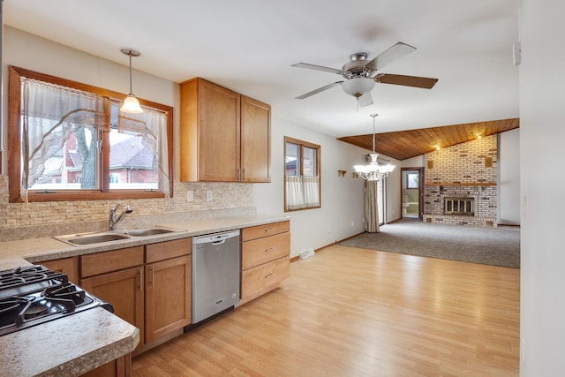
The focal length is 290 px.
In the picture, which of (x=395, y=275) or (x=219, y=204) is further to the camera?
(x=395, y=275)

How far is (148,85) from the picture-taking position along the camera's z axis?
9.35 ft

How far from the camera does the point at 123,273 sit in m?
2.04

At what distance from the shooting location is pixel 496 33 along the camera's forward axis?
209 cm

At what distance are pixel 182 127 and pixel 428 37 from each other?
239 centimetres

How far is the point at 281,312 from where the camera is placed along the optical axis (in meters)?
3.01

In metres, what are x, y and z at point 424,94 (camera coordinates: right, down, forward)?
(1.69, -1.12, 3.45)

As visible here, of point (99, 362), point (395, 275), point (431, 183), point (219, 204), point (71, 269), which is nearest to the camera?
point (99, 362)

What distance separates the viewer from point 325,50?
2373 millimetres

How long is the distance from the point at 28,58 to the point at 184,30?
1165 mm

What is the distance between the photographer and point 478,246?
20.1 ft

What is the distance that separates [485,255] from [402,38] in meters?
4.92

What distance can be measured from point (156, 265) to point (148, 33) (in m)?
1.73

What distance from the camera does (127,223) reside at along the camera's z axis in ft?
8.60

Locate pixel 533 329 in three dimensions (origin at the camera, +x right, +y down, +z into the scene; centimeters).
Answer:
(113, 64, 131)

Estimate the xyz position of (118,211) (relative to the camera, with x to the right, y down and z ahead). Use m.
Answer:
(-1.47, 0.21, 2.60)

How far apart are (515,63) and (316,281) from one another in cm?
314

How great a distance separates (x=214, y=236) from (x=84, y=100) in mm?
1568

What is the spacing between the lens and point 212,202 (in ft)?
11.4

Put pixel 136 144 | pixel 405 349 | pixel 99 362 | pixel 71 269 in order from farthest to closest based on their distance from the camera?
pixel 136 144 > pixel 405 349 > pixel 71 269 > pixel 99 362

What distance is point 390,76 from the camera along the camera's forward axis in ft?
7.22

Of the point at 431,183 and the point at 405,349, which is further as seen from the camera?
the point at 431,183

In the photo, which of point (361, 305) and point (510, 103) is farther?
point (510, 103)
